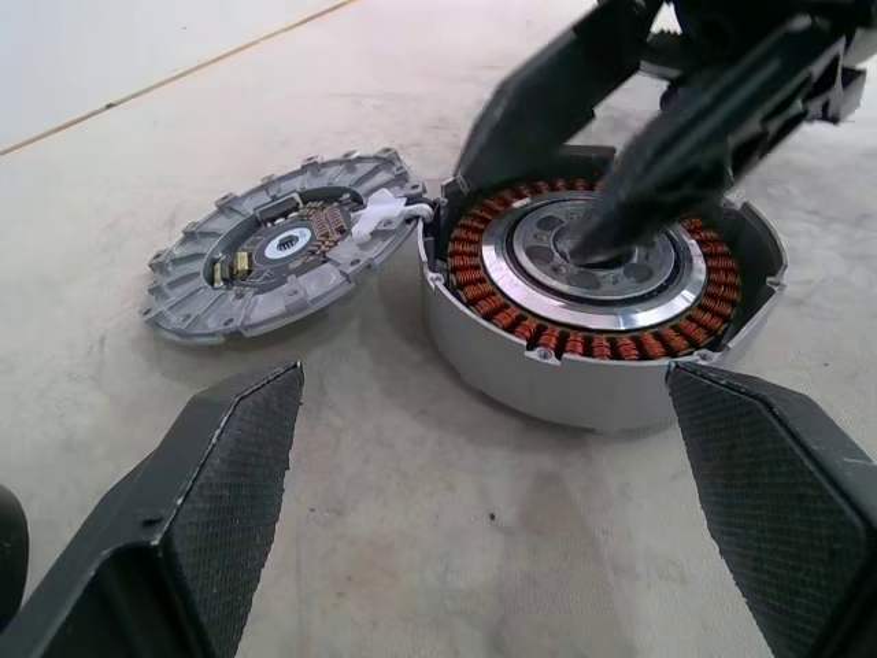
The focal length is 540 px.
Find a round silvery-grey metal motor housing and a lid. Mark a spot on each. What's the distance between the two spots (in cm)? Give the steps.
Round silvery-grey metal motor housing: pixel (604, 396), depth ≈ 11.6 cm
Lid: pixel (281, 250), depth ≈ 16.1 cm
Offset across the image ≈ 9.1 cm
Depth offset = 16.1 − 11.6 = 4.5 cm
Straight-line distance = √(offset across the image² + depth offset²) = √(9.1² + 4.5²) = 10.2 cm
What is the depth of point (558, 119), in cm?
15.4
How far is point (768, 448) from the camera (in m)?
0.071
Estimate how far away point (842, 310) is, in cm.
15.5
